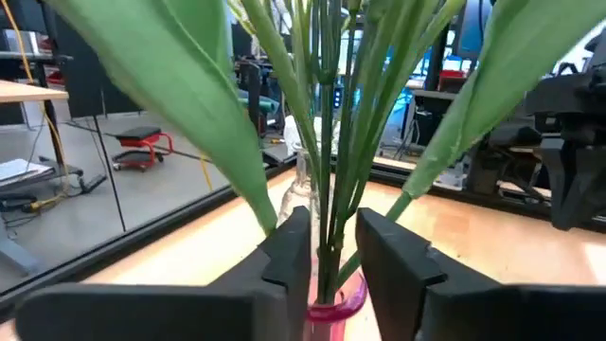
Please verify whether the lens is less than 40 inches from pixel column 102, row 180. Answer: no
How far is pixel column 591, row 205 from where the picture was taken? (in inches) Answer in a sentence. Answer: Pixel column 591, row 205 sits 10.8 inches from the camera.
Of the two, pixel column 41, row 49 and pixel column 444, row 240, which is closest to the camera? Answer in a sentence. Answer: In this photo, of pixel column 41, row 49 and pixel column 444, row 240, the one closer to the camera is pixel column 444, row 240.
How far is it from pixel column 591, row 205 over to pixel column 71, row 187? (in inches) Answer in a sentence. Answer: The distance from pixel column 591, row 205 to pixel column 71, row 187 is 120.1 inches.
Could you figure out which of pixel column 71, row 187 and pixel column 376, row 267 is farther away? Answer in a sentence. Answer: Of pixel column 71, row 187 and pixel column 376, row 267, the more remote from the camera is pixel column 71, row 187.
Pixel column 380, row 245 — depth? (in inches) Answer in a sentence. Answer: By my estimate, pixel column 380, row 245 is 3.2 inches from the camera.
